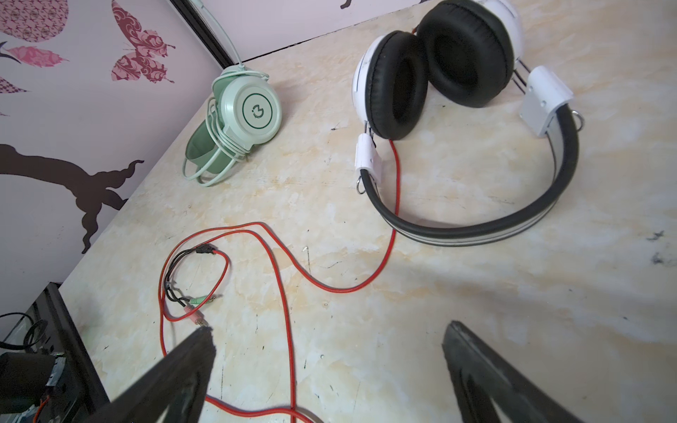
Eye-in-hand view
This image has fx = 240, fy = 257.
**Would the mint-green headset seen at 243,118 need a longer hook than the white-and-black headset seen at 464,50 to pull it in to the camera?**
yes

**If a scanner moves across this frame left to right, which of the white-and-black headset seen at 464,50 or the mint-green headset seen at 243,118 gets scanned earlier?**
the mint-green headset

**If columns are counted from the image's right edge, is the mint-green headset seen at 243,118's column number minus the white-and-black headset seen at 464,50's negative or positive?**
positive

